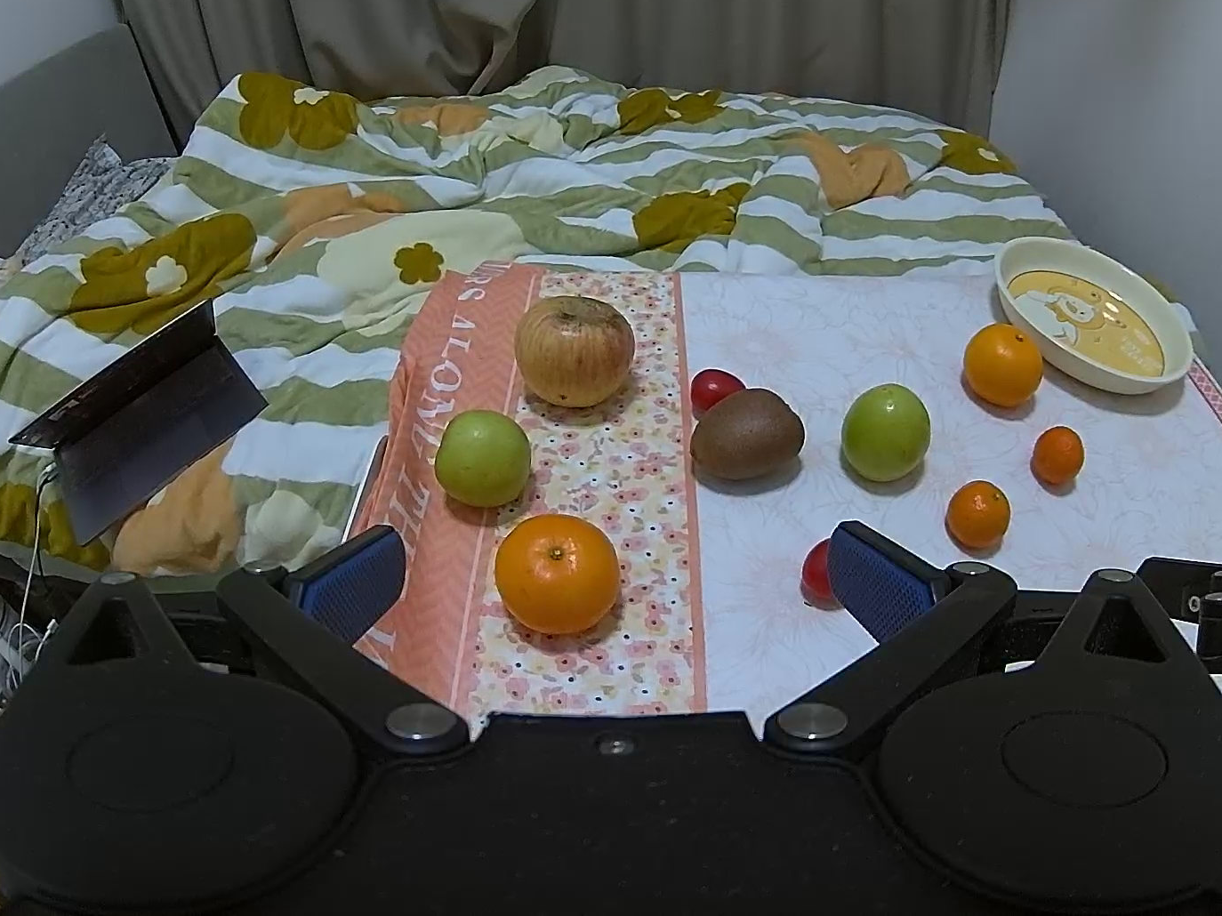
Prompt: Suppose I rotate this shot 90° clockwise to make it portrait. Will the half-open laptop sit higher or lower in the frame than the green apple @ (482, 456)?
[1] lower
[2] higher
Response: 2

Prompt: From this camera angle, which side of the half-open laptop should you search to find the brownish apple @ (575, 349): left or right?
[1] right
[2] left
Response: 1

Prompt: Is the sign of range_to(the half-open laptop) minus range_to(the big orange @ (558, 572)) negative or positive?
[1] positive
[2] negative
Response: 1

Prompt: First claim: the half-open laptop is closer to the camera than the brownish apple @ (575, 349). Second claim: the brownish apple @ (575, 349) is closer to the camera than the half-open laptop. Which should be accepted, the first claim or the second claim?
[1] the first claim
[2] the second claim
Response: 2

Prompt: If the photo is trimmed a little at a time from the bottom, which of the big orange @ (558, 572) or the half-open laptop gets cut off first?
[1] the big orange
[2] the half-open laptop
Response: 1

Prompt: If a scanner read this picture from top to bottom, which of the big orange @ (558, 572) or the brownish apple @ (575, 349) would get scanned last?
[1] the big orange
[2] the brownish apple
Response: 1

